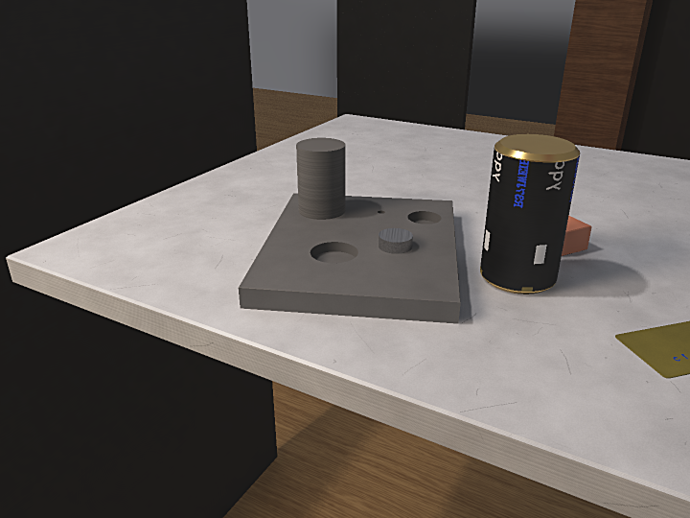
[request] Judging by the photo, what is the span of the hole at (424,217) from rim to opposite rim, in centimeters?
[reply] 3
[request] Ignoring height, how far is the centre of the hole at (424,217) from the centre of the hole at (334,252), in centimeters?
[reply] 12
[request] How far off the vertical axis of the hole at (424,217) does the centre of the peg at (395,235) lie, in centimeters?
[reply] 8
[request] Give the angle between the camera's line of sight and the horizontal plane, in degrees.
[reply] 27
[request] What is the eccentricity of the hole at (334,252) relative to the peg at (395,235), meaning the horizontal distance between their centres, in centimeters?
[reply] 6
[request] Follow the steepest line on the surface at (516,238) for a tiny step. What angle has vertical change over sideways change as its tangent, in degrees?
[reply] 90
